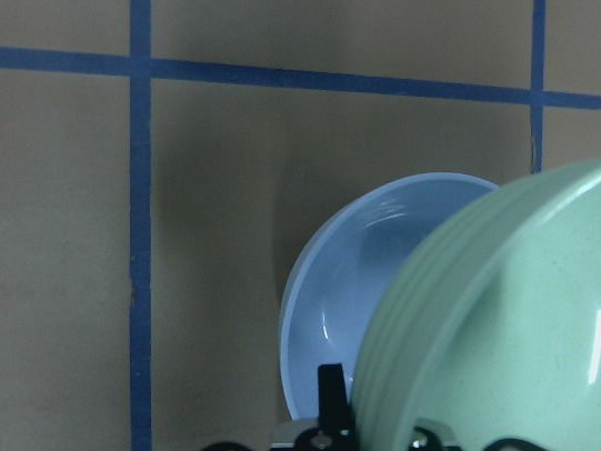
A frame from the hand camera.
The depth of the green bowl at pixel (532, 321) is 17.8 centimeters.
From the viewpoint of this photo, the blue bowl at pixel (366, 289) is 31.0 centimeters away.
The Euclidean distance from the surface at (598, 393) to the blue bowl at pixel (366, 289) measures 14.6 centimeters.
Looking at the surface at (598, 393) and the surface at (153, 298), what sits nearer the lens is the surface at (598, 393).
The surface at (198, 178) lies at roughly 28.7 centimeters from the camera.
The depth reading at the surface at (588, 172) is 12.0 centimeters.
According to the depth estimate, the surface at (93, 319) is 28.2 centimeters from the camera.
